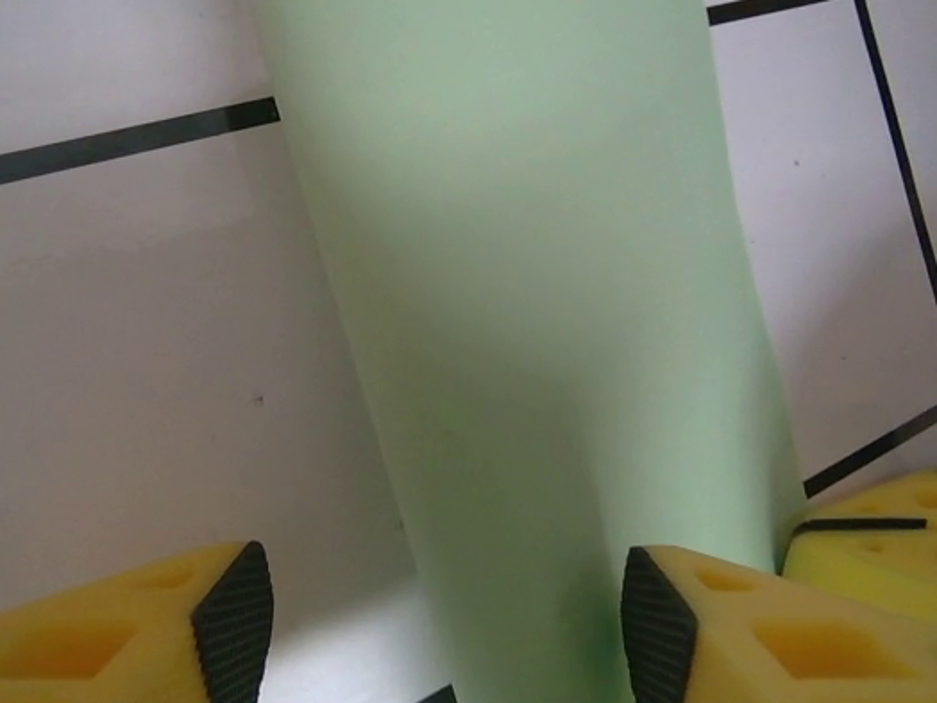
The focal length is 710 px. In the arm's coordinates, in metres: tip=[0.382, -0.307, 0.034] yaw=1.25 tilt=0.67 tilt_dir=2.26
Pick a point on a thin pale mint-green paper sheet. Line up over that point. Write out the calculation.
Thin pale mint-green paper sheet: pixel (501, 117)
Where the gripper would land: (391, 541)
Error right in the picture ≈ 0.017 m
Error up in the picture ≈ 0.071 m
Picture right, in the arm's axes = (cos(yaw), sin(yaw)) = (cos(1.25), sin(1.25)) = (0.315, 0.949)
Picture up, in the arm's axes = (-sin(yaw), cos(yaw)) = (-0.949, 0.315)
Move = error right × picture right + error up × picture up = 0.017 × (0.315, 0.949) + 0.071 × (-0.949, 0.315) = (-0.062, 0.038) m
Target = tip + move = (0.382, -0.307) + (-0.062, 0.038) = (0.320, -0.269) m
Distance to move = √((-0.062)² + 0.038²) = 0.073 m
Lined up to begin with (within 0.02 m)? 0.073 ≥ 0.02, so no
